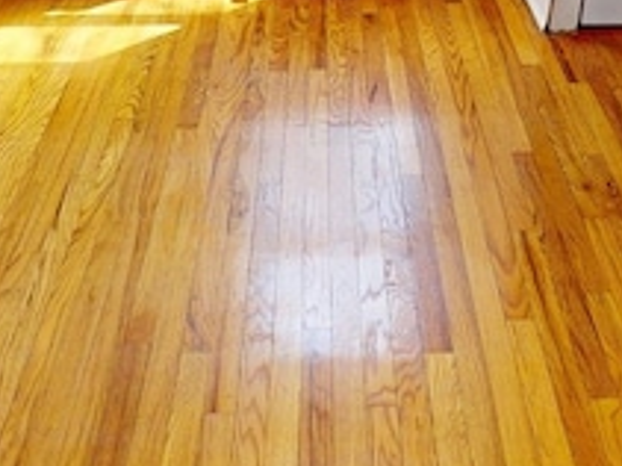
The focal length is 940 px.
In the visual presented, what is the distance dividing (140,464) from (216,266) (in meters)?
0.50

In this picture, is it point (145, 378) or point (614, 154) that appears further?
point (614, 154)

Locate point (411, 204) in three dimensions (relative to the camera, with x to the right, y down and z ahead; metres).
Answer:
(0.22, -0.06, 2.06)

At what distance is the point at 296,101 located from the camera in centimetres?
245

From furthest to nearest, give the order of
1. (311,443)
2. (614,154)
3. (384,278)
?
(614,154) > (384,278) > (311,443)

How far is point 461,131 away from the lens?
90.9 inches

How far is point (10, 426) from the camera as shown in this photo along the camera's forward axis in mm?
1571

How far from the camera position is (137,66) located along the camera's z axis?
2624 mm

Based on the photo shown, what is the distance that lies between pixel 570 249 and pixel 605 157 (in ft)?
1.27

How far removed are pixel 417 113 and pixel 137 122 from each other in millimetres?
710

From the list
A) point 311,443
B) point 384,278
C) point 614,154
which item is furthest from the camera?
point 614,154

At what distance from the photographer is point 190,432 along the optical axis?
156 cm

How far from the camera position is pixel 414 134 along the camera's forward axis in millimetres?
2301

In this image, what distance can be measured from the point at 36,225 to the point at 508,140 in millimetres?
1114

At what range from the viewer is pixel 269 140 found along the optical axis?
229 cm

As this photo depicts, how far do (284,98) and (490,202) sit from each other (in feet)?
2.24

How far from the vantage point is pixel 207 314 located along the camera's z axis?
1.79 meters

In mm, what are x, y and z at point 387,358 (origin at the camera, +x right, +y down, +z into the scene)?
(137, 220, 1681)

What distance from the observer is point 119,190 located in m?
2.12

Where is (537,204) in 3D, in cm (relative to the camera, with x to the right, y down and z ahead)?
(50, -6, 204)

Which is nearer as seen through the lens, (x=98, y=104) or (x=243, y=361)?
(x=243, y=361)

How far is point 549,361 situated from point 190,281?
0.70m
